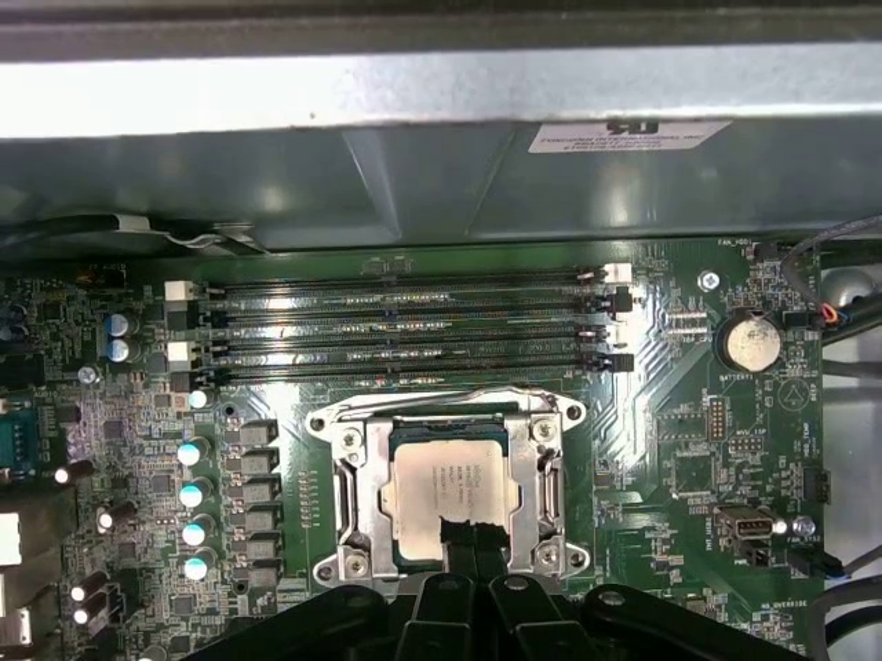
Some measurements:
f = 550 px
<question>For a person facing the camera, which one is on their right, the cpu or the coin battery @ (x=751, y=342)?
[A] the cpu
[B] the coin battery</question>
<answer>A</answer>
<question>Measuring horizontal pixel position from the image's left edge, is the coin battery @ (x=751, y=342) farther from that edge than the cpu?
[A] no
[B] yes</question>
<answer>B</answer>
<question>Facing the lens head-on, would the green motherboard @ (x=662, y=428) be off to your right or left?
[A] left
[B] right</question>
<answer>A</answer>
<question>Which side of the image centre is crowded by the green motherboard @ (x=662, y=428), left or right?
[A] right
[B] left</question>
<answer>A</answer>
